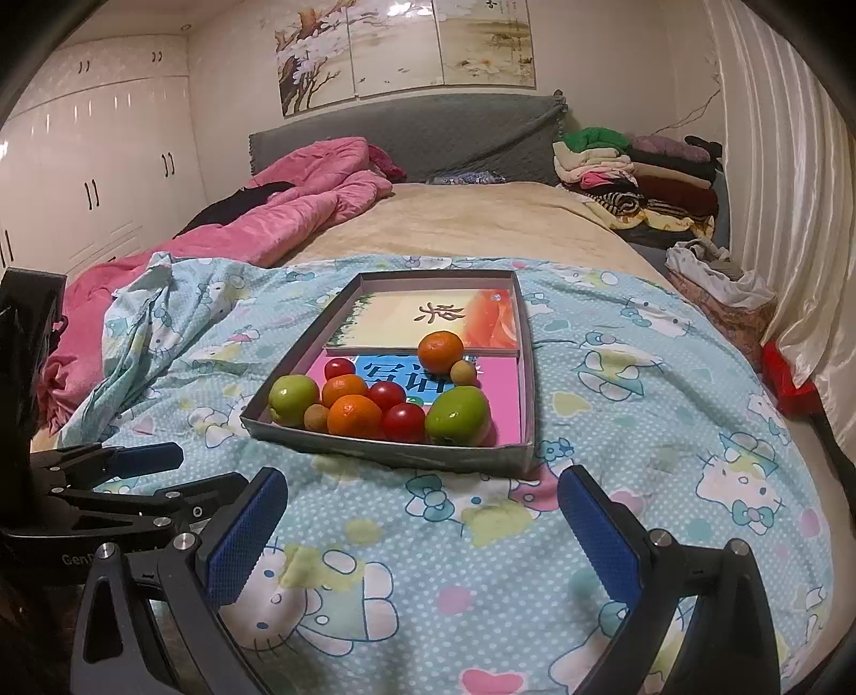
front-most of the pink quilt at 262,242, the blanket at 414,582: blanket
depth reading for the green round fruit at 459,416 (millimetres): 211
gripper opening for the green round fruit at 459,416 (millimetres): 43
